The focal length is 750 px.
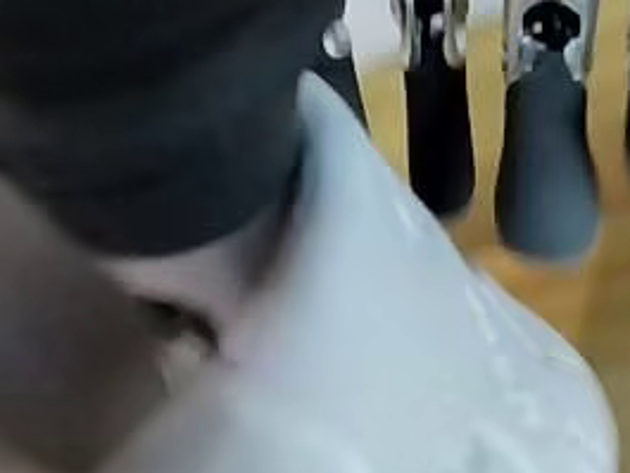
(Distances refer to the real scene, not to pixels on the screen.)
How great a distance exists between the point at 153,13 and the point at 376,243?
36mm

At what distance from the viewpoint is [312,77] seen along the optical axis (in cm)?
8.9

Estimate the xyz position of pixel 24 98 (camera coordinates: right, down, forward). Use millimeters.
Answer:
(-26, -13, 71)

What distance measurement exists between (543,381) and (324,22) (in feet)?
0.188

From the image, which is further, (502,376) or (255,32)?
(502,376)

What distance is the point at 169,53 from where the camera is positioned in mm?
67

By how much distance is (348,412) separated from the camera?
7.5 cm

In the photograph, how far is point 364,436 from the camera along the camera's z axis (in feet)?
0.247

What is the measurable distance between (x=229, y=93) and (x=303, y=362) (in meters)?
0.027

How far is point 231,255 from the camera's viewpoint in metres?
0.089

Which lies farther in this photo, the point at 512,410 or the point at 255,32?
the point at 512,410

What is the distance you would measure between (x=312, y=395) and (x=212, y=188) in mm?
25

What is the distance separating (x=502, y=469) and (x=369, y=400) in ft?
0.068

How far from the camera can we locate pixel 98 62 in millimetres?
68

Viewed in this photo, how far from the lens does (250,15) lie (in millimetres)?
66

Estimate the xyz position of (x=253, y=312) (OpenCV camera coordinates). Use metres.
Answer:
(-0.006, 0.008, 0.077)

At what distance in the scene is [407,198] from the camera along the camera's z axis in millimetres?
90

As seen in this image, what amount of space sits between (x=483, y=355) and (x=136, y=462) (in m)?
0.044

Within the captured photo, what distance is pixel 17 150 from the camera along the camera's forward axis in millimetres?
77

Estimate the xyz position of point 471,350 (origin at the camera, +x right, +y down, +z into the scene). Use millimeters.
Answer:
(19, 14, 90)
